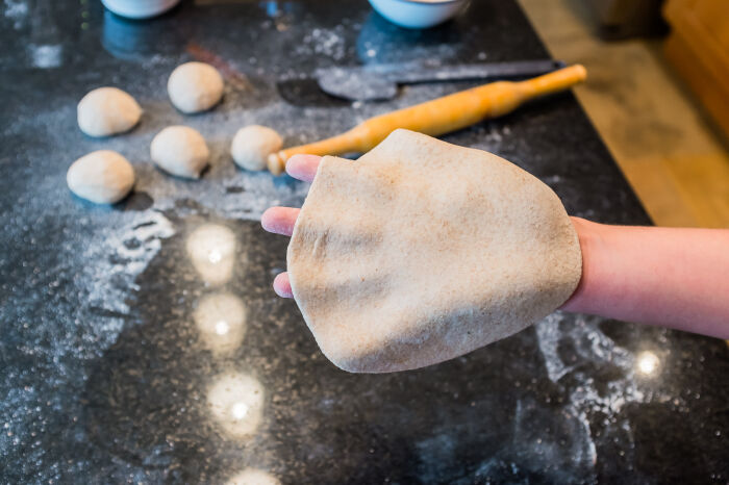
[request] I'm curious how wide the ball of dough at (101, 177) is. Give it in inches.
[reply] 2.1 inches
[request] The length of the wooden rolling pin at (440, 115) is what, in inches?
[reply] 11.2 inches
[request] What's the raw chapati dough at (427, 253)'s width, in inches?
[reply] 5.9 inches
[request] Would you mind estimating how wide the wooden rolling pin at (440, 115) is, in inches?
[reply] 1.2 inches
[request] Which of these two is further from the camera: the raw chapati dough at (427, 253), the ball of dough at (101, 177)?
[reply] the ball of dough
